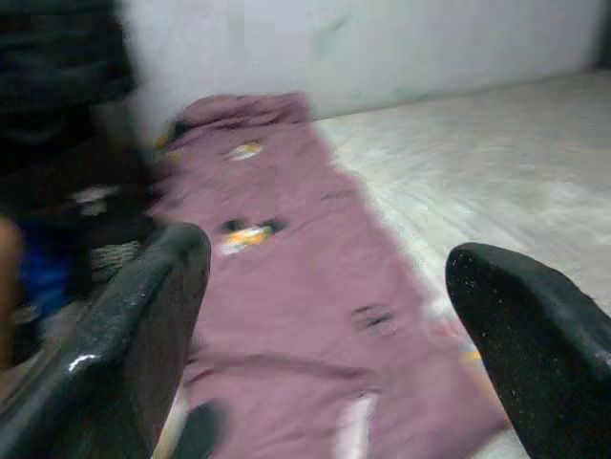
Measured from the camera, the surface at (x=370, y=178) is 954 mm away.
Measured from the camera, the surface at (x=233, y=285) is 623 mm away.
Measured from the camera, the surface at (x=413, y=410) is 367 mm away.
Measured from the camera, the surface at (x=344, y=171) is 941 mm away.
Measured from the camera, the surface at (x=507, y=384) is 78 mm away.
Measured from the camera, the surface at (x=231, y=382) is 455 mm away.
